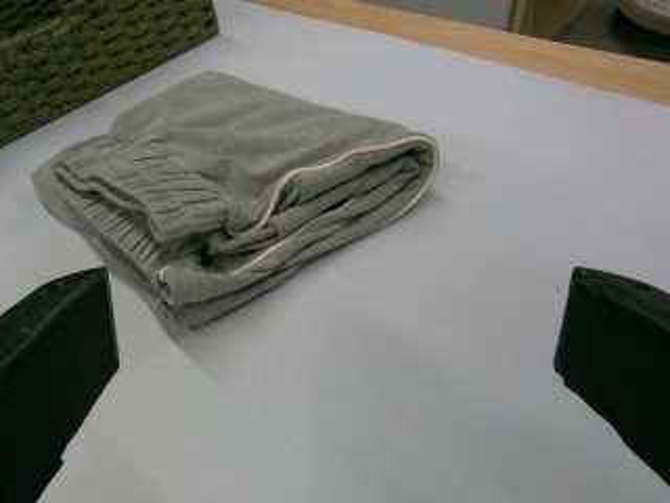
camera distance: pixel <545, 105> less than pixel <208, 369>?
No
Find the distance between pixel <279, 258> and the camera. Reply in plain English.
The estimated depth of pixel <279, 258> from the camera is 24.6 cm.
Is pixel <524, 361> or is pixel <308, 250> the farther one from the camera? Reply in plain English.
Checking pixel <524, 361> against pixel <308, 250>, the farther from the camera turns out to be pixel <308, 250>.
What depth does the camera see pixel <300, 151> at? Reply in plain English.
The distance between the lens and pixel <300, 151> is 28.2 cm.
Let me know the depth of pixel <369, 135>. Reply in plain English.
In this image, the depth of pixel <369, 135> is roughly 28.6 cm.
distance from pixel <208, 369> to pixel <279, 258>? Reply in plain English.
Between pixel <208, 369> and pixel <279, 258>, the distance is 6.8 cm.
